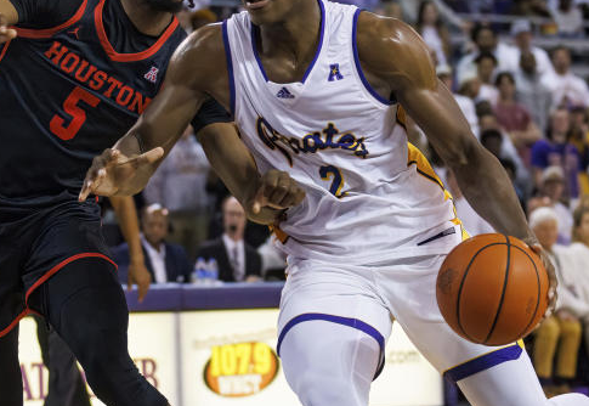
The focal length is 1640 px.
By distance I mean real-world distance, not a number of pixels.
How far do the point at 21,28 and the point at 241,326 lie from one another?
7188mm

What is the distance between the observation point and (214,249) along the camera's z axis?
12980 mm

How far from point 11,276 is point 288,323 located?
1067 millimetres

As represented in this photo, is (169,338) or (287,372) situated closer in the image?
(287,372)

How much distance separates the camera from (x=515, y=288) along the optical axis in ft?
13.9

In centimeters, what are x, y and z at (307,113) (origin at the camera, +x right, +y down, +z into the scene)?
(4, -25, 455)

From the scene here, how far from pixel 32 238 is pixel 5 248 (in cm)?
9

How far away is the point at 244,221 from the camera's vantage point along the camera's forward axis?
13372 millimetres

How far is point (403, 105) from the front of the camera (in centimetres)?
452

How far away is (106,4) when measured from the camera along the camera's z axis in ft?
16.9

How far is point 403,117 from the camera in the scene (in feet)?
15.4

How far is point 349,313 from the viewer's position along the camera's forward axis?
4368 millimetres

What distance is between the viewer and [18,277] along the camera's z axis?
199 inches

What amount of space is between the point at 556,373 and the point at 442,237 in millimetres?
9329

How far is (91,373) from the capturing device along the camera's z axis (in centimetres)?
459

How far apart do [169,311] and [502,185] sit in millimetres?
7499

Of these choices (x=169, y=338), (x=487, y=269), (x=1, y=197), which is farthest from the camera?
(x=169, y=338)

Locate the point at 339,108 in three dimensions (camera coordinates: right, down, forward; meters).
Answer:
(0.12, -0.26, 4.53)

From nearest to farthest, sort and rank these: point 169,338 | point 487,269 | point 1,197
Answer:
1. point 487,269
2. point 1,197
3. point 169,338

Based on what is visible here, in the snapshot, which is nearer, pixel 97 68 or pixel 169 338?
pixel 97 68

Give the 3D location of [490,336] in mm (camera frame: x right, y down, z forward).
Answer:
(510, 347, 4294)

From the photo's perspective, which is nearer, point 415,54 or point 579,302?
point 415,54

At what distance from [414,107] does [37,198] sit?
1301mm
